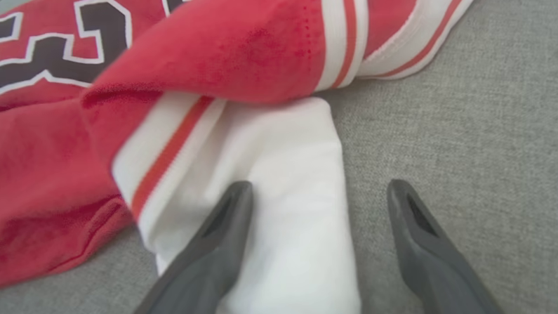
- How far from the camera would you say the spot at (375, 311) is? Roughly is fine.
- 85 millimeters
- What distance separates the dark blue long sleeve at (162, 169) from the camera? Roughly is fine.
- Not in view
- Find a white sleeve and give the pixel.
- (293, 182)
